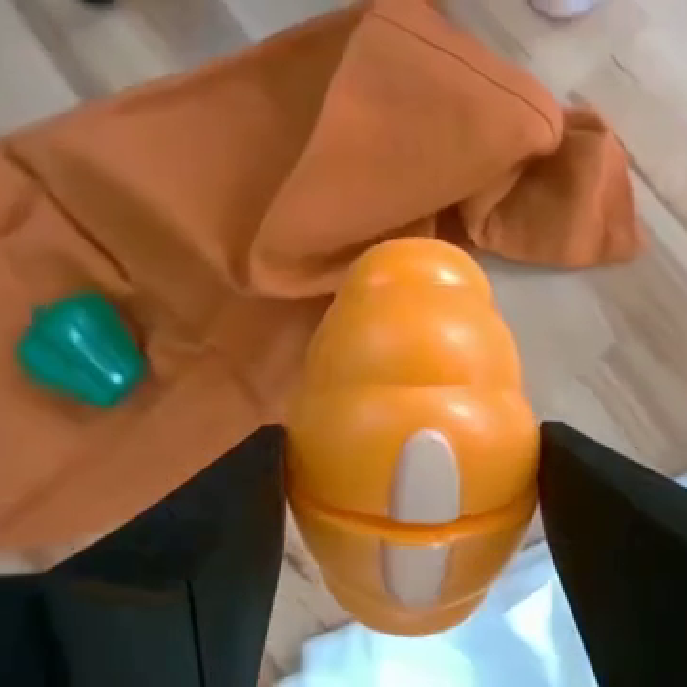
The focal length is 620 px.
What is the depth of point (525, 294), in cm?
26.8
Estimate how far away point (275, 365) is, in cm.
28.1
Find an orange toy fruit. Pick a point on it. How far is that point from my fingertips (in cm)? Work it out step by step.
Where the fingertips would meet: pixel (423, 449), depth ≈ 10.9 cm
Orange toy fruit: pixel (411, 422), depth ≈ 9.1 cm
Ahead = object depth − fingertip depth = 9.1 − 10.9 = -1.8 cm
Right of the fingertips ≈ -0.3 cm
Down from the fingertips ≈ -0.7 cm
Total distance = √(ahead² + right² + down²) = √((-1.8)² + (-0.3)² + (-0.7)²) = 2.0 cm
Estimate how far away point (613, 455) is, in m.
0.092
